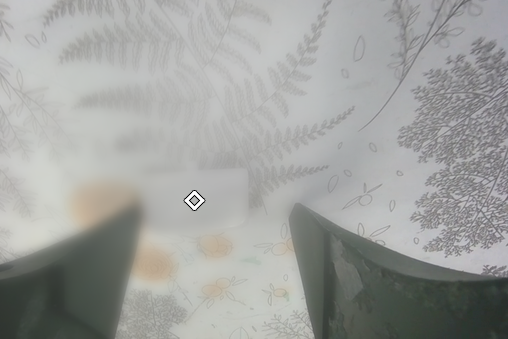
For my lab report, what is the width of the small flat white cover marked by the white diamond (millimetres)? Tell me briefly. Best guess: 51 mm.
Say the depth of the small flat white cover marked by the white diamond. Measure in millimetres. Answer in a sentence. The depth is 145 mm.
